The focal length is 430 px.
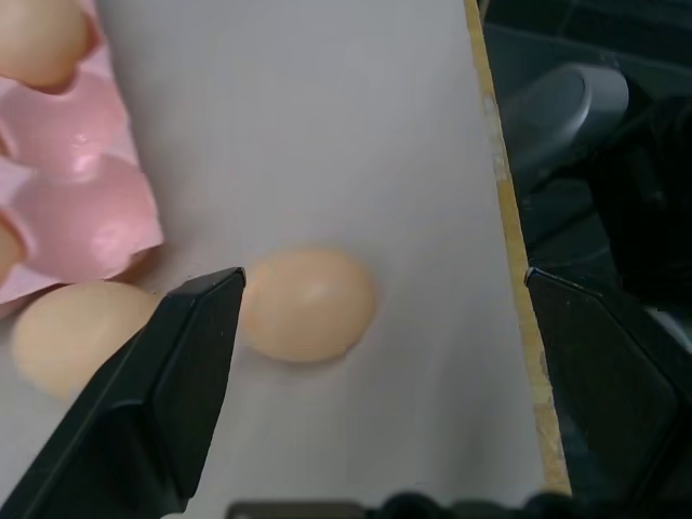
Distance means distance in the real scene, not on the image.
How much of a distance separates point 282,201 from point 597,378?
134mm

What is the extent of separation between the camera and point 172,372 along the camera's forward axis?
0.064 m

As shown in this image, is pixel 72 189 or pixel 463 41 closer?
pixel 72 189

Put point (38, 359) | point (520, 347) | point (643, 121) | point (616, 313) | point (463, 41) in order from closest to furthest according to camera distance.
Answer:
point (616, 313), point (38, 359), point (520, 347), point (463, 41), point (643, 121)

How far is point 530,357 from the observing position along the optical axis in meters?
0.149

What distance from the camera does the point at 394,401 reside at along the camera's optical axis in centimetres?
14.1

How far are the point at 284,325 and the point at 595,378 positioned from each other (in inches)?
3.14

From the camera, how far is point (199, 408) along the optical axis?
0.073 m

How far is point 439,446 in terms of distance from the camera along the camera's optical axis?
13.5 cm

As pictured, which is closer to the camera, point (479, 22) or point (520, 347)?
point (520, 347)

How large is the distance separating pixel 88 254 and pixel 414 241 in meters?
0.125

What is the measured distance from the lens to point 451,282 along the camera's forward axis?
0.162 metres

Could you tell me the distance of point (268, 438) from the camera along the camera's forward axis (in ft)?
0.443

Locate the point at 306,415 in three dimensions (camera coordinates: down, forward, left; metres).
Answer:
(0.051, 0.139, 0.013)

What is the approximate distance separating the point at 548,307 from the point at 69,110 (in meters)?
0.197

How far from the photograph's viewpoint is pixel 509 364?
14.8 centimetres

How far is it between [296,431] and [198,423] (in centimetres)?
7.0

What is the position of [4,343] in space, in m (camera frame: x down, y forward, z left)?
(0.029, 0.148, 0.121)

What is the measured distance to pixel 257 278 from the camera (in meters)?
0.131

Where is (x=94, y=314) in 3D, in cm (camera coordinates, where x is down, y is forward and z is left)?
(1.6, 12.5, 7.5)

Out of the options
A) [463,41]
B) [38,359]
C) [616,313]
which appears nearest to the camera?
[616,313]

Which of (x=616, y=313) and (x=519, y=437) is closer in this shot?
(x=616, y=313)

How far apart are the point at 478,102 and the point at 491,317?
0.372 ft
